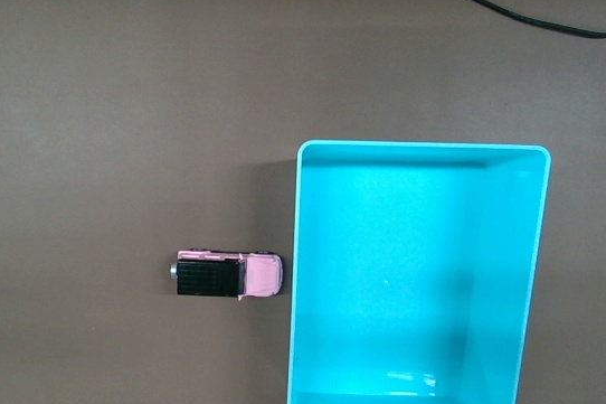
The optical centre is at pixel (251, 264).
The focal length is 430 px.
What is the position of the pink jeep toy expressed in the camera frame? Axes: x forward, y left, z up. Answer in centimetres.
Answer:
47.4, 4.8, -1.0
